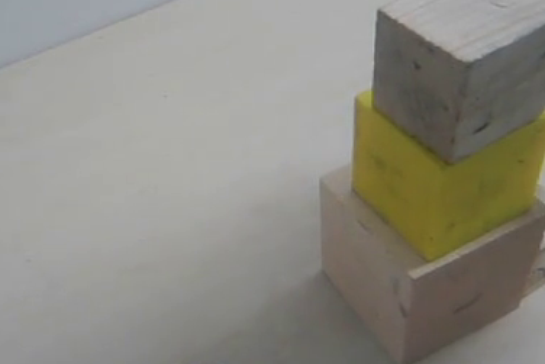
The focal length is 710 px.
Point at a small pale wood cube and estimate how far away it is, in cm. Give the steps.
Location: (419, 305)
Opposite edges: (322, 256), (521, 292)
Apparent span = √((521 − 322)² + (292 − 256)²) = 202 px
Physical span ≈ 10.7 cm
Depth = focal length × physical span / apparent span = 710 × 10.7 / 202 = 37.6 cm
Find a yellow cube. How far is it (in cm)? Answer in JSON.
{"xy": [439, 203], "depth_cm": 30.0}
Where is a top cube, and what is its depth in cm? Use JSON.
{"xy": [468, 51], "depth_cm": 25.3}
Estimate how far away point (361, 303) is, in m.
0.397
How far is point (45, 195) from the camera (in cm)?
50.9
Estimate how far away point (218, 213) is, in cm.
47.6
